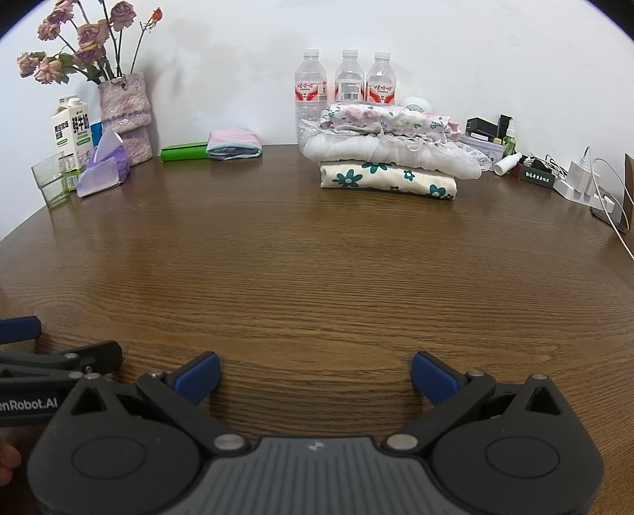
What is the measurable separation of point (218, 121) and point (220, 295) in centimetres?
59.8

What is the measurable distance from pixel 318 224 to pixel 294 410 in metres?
0.195

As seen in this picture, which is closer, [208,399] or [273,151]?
[208,399]

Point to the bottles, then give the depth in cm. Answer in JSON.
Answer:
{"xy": [345, 79], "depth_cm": 49.3}

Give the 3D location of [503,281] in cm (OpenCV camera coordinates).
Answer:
(16.2, -0.3, 22.0)

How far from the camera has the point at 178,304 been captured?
19.6 cm

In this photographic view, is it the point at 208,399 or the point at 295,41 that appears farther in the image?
the point at 295,41

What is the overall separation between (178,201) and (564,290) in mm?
463

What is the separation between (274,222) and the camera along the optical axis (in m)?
0.295

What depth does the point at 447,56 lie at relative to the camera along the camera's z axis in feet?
1.486

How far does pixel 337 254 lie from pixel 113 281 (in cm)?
20.1

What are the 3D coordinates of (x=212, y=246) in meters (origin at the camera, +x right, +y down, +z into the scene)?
(-0.095, -0.035, 0.258)

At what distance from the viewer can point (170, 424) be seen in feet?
0.208

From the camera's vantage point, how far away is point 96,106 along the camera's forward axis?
1.580 feet

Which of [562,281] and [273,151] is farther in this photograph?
[273,151]

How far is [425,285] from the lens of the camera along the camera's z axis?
214mm

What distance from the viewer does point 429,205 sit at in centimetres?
33.8

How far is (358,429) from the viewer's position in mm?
128
